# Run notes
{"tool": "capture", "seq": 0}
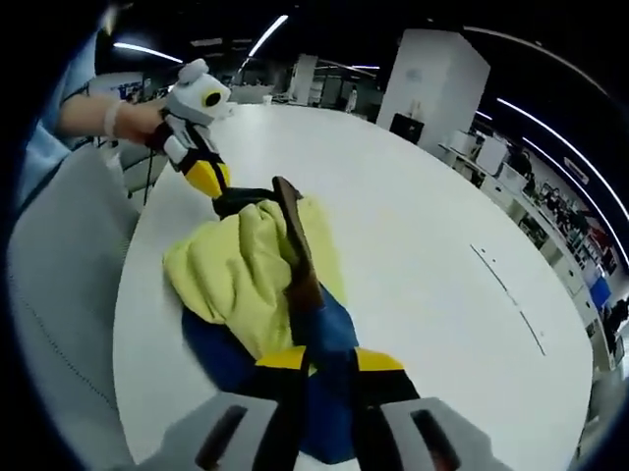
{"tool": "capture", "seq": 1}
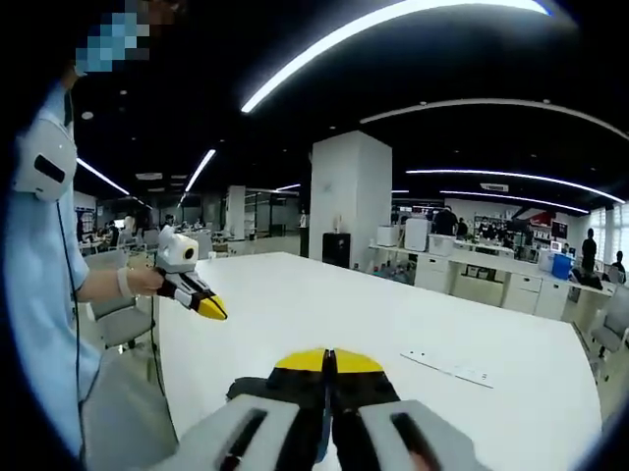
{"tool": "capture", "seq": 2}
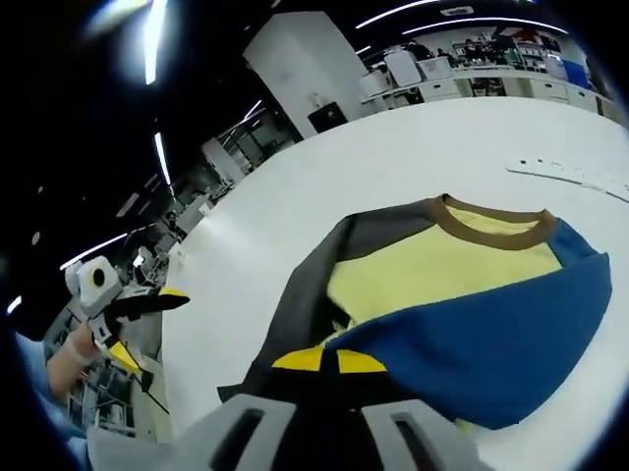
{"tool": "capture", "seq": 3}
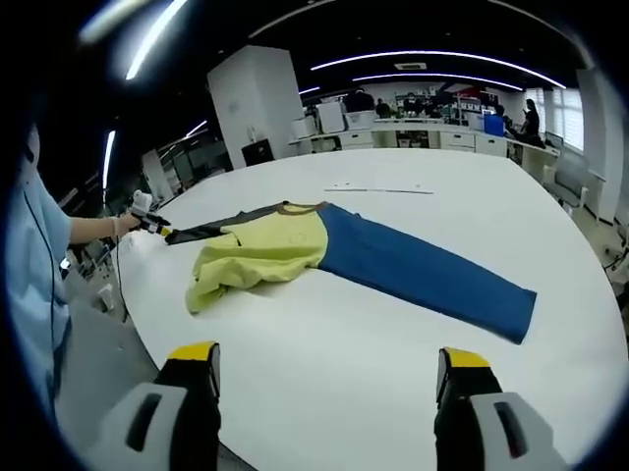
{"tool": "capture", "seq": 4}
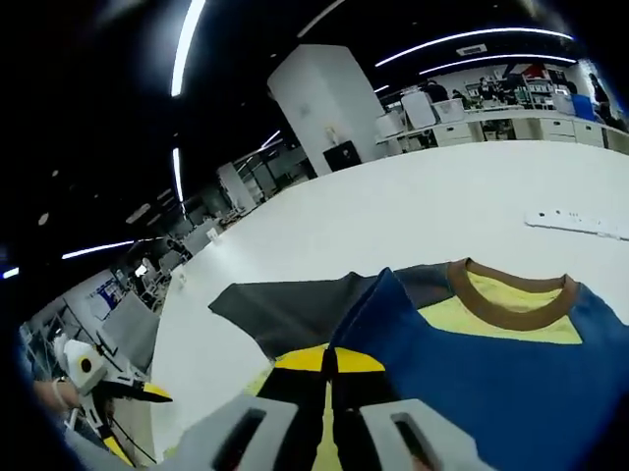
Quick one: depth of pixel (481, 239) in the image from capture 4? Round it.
20 centimeters
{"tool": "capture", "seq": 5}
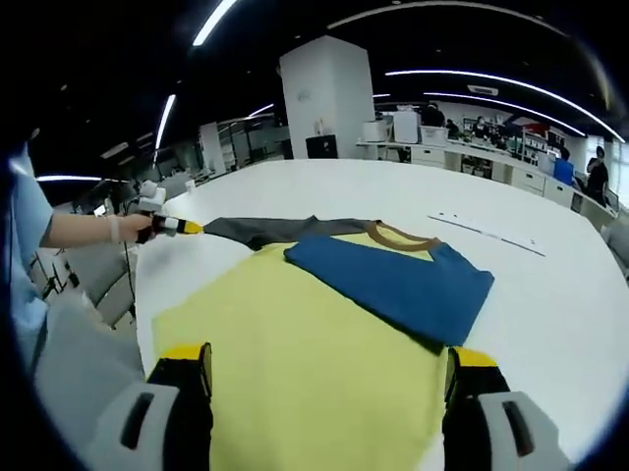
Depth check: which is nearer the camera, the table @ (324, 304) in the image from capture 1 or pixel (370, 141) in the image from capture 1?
The table @ (324, 304) in the image from capture 1
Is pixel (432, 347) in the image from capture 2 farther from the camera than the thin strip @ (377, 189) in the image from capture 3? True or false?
False
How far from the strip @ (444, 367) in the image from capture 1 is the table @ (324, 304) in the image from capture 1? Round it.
55 centimeters
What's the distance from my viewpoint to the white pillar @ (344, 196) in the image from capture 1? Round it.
298 centimeters
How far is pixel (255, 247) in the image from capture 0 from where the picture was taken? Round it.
15 centimeters
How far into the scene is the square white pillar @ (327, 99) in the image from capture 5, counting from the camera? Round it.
224 centimeters
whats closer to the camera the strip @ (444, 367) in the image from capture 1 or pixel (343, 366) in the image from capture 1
Pixel (343, 366) in the image from capture 1
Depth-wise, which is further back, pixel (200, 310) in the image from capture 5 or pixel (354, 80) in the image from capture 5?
Pixel (354, 80) in the image from capture 5
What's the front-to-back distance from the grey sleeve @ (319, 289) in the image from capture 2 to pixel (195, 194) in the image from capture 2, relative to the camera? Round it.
463 centimeters
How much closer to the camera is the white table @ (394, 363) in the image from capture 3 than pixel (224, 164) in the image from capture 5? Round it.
479 centimeters
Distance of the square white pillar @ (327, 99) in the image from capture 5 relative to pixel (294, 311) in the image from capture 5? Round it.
292 centimeters
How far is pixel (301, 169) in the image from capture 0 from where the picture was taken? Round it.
40 centimeters
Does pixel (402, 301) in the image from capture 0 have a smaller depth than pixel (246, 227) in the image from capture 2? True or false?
True
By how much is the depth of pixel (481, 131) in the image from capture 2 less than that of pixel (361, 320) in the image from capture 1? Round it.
44 centimeters
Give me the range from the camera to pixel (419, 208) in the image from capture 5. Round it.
45 centimeters
